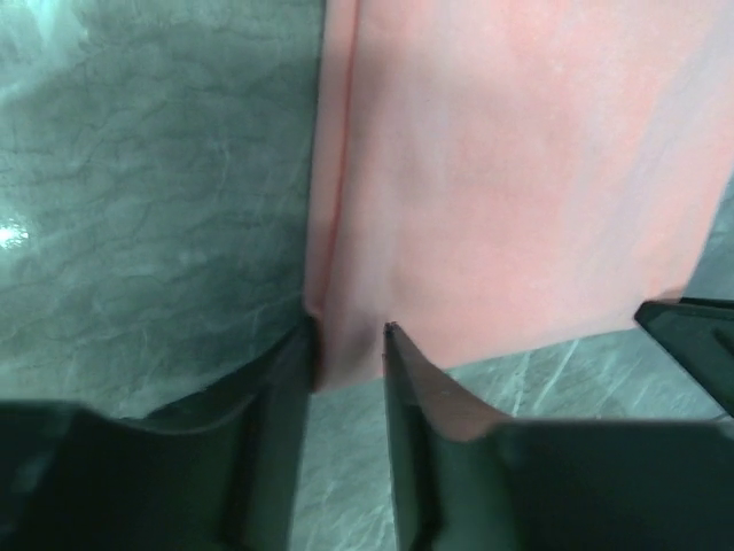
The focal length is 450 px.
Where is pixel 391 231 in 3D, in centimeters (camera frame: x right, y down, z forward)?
(0.8, -1.4, 13.9)

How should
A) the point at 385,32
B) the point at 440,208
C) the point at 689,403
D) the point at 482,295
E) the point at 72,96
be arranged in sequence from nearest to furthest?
1. the point at 72,96
2. the point at 385,32
3. the point at 440,208
4. the point at 482,295
5. the point at 689,403

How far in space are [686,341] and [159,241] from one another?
25.1cm

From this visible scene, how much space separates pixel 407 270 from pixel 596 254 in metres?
0.101

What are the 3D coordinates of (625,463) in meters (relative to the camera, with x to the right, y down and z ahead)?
(0.019, 0.013, 0.032)

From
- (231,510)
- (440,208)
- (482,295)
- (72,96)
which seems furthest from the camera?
(482,295)

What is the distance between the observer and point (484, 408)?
3.24 inches

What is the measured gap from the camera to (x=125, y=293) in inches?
4.65

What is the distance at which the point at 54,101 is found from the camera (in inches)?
3.77

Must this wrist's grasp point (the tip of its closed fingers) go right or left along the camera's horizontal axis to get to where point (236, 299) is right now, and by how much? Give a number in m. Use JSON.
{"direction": "left", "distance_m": 0.033}

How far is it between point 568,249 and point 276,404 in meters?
0.145

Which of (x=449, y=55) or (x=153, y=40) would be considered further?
(x=449, y=55)

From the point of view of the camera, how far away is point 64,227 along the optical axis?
10.5 cm

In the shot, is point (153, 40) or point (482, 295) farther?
point (482, 295)

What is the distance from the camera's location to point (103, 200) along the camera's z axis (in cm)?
10.7

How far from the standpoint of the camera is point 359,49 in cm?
11.8

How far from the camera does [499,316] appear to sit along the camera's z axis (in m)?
0.178

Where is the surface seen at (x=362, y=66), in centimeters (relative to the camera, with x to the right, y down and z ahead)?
(-0.1, -5.6, 11.8)

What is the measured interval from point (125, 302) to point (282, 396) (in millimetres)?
57

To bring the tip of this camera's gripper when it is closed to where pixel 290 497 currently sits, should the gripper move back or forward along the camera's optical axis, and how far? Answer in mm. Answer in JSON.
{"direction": "back", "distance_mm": 43}

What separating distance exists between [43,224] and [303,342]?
68 mm

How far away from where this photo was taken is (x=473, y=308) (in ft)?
0.555

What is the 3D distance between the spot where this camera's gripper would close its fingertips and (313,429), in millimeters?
49

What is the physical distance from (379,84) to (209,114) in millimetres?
45

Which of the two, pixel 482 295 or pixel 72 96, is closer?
pixel 72 96

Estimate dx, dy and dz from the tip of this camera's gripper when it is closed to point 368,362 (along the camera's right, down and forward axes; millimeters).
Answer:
(7, 11, 7)

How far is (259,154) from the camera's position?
122 millimetres
